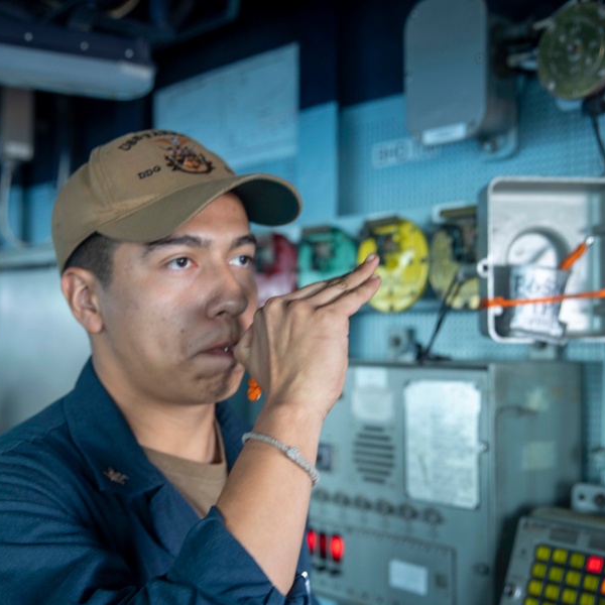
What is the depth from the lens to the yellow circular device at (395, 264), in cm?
209.4
